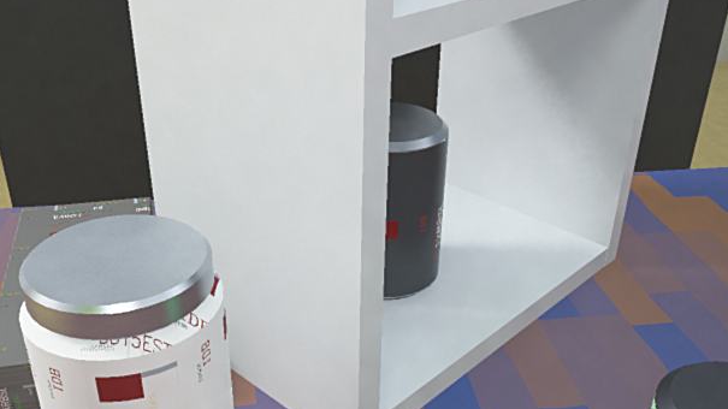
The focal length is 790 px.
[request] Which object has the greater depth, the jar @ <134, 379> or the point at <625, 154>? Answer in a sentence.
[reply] The point at <625, 154> is farther.
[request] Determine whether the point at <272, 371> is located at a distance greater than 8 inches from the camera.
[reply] Yep
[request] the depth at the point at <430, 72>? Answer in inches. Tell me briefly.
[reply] 40.5 inches, roughly.
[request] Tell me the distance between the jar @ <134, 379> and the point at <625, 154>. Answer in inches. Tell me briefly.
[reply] About 14.8 inches.
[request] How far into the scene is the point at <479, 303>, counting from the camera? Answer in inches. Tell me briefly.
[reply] 20.0 inches, roughly.
